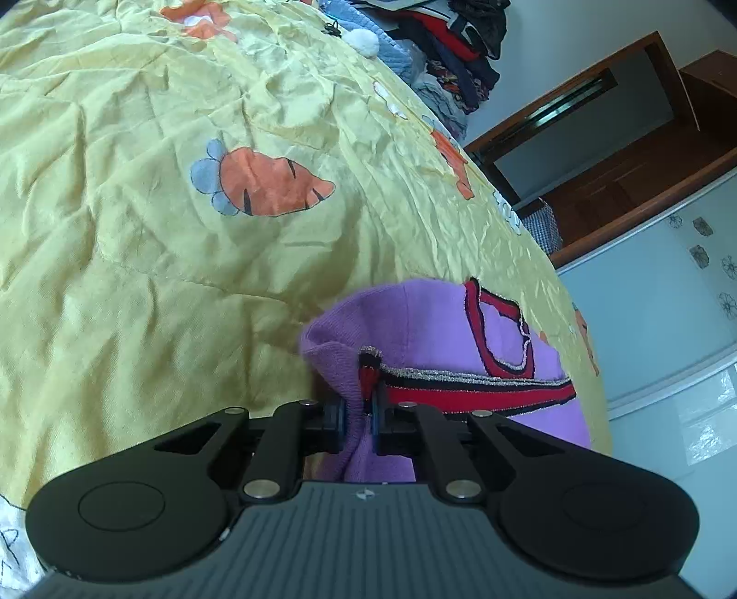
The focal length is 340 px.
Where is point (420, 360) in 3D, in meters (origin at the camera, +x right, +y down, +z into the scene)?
(0.037, 0.033, 0.216)

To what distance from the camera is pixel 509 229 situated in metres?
0.560

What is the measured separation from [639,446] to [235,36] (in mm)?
1299

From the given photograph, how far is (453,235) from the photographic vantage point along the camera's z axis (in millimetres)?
362

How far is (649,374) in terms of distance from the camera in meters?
0.858

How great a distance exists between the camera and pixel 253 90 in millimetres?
202

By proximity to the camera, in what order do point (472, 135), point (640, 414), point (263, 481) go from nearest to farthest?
point (263, 481)
point (640, 414)
point (472, 135)

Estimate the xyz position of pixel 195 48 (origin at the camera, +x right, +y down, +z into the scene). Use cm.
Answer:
(-12.2, -18.8, 17.1)

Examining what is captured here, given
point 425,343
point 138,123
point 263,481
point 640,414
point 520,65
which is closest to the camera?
point 263,481

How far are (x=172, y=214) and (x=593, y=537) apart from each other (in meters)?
0.179

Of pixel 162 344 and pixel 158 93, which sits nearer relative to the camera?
pixel 162 344

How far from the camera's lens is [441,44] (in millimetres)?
1338

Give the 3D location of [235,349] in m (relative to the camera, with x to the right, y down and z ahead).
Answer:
(-0.054, 0.017, 0.137)

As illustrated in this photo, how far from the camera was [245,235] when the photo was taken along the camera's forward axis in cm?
16.1

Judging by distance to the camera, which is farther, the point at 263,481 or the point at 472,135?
the point at 472,135

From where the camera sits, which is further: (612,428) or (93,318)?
(612,428)

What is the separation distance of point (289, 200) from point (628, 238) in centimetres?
165.3

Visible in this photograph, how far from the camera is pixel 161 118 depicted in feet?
0.459

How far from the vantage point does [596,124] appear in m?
2.716

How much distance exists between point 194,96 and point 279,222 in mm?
102

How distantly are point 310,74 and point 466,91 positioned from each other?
1712 mm

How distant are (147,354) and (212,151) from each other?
11.5cm

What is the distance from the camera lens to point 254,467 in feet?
0.217
